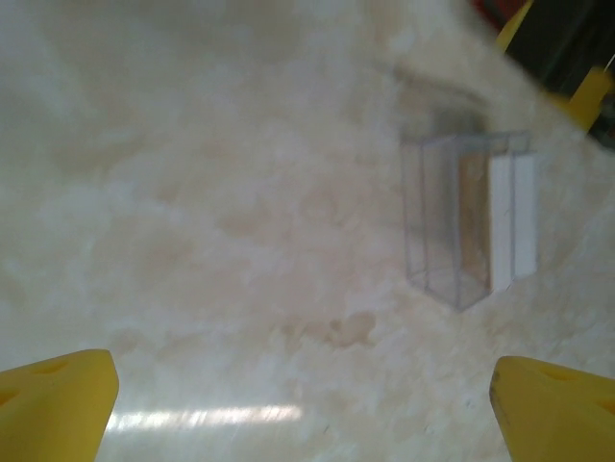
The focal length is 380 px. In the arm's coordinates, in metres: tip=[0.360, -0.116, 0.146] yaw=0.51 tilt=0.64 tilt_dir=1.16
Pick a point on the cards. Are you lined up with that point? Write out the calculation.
Cards: at (496, 221)
Going straight down, the gripper lands at: (182, 278)
Error right in the picture ~ 0.171 m
Error up in the picture ~ 0.031 m
Picture right, in the arm's axes = (cos(yaw), sin(yaw)) = (cos(0.51), sin(0.51)) = (0.873, 0.488)
Picture up, in the arm's axes = (-sin(yaw), cos(yaw)) = (-0.488, 0.873)
Move = error right * picture right + error up * picture up = 0.171 * (0.873, 0.488) + 0.031 * (-0.488, 0.873) = (0.134, 0.111) m
Goal = tip + move = (0.360, -0.116) + (0.134, 0.111) = (0.494, -0.005) m
Distance to move = sqrt(0.134**2 + 0.111**2) = 0.174 m
Lined up (within 0.02 m)? 0.174 >= 0.02, so no
